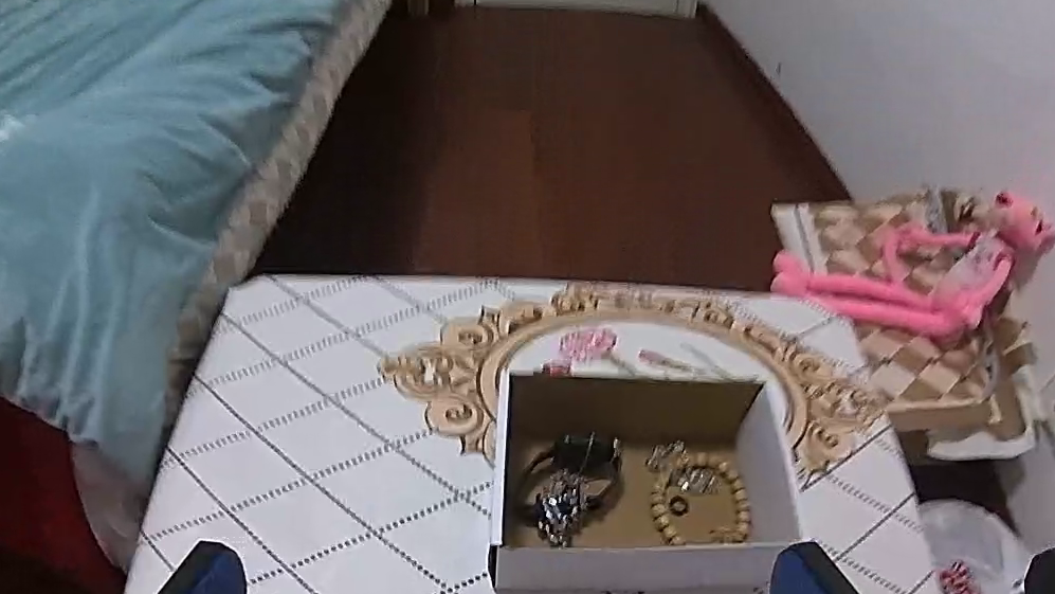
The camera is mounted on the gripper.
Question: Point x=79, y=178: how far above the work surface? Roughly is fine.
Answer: ~6 in

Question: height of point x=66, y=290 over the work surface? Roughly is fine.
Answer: ~5 in

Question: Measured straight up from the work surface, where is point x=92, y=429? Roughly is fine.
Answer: ~2 in

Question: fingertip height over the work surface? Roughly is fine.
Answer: ~11 in

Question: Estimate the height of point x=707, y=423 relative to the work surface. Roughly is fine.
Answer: ~1 in

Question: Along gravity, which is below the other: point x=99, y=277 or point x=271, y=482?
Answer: Point x=271, y=482

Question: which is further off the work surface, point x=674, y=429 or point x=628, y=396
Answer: Point x=628, y=396

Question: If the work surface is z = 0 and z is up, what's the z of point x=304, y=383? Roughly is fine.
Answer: ~0 in

